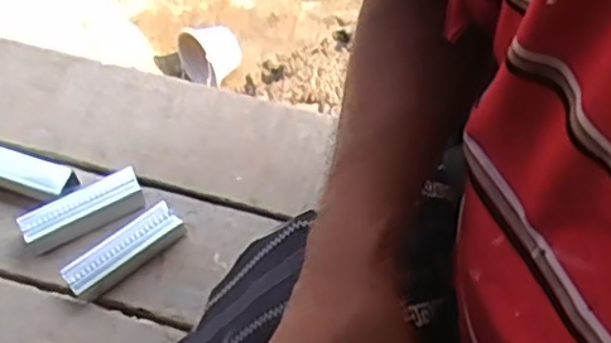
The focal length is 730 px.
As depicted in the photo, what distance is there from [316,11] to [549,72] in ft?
8.269

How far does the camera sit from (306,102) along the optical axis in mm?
2598

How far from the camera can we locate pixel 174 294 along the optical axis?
2.068ft

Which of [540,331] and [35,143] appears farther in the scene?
[35,143]

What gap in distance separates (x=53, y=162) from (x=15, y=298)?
0.417 ft

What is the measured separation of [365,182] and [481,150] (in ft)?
0.209

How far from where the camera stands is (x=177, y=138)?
68.8cm

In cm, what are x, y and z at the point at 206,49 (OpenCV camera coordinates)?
(-35.4, -43.5, 257.6)

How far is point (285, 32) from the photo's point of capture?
2775mm

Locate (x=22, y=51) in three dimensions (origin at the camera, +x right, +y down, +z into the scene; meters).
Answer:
(-0.284, -0.121, 0.721)

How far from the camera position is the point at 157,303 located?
0.626 m

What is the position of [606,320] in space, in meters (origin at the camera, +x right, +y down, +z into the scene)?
(0.133, 0.066, 0.325)

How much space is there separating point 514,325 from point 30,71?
0.547 metres

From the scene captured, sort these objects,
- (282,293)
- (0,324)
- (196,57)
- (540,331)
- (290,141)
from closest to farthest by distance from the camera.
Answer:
(540,331) → (282,293) → (0,324) → (290,141) → (196,57)

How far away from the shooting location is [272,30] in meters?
2.799

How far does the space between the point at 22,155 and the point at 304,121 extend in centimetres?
26.2

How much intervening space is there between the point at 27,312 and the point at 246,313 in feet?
0.757

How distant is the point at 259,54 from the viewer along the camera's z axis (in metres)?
2.747

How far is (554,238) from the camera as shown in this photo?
13.66 inches

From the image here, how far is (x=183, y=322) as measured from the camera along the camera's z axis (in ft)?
2.057

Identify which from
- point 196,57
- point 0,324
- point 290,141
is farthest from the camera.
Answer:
point 196,57

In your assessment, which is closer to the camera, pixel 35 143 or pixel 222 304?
pixel 222 304

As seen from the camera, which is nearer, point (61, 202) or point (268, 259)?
point (268, 259)
